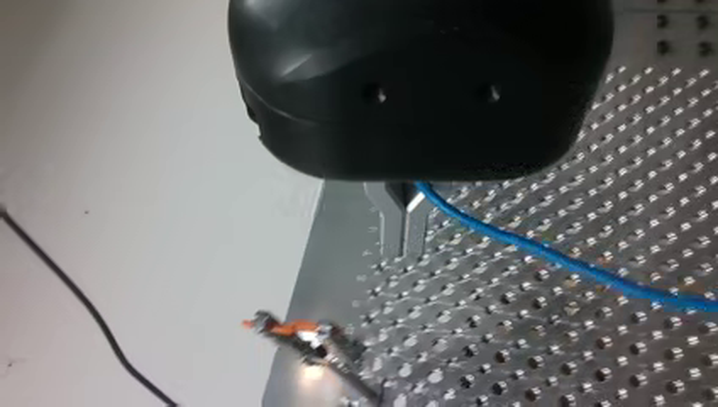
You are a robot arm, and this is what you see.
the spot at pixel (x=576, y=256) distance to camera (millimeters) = 354
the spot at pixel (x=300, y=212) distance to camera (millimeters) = 420
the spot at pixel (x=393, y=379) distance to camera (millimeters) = 339
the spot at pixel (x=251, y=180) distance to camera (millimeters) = 446
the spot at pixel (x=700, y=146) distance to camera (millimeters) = 377
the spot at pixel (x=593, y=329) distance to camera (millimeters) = 331
